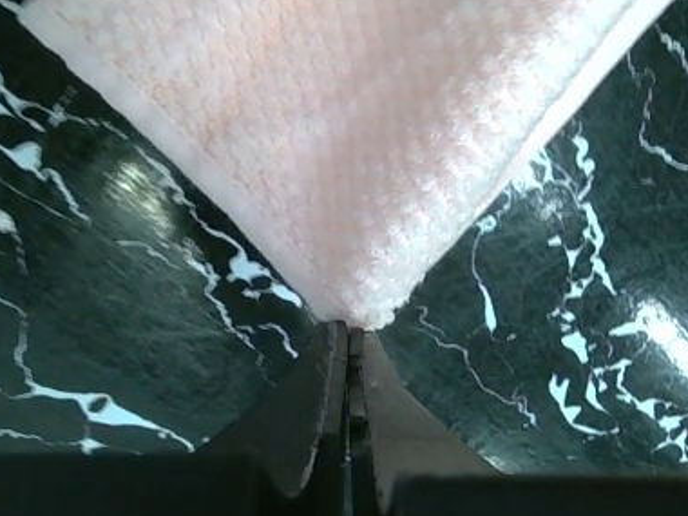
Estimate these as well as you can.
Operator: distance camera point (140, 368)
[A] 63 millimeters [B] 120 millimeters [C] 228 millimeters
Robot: C
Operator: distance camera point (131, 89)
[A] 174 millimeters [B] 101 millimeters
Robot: A
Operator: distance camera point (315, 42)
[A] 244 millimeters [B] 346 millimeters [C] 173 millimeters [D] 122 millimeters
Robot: C
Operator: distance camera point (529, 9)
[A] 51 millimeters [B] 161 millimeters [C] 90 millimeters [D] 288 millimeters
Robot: B
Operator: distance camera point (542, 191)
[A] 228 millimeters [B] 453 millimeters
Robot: A
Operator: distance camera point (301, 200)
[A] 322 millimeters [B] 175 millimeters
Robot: B
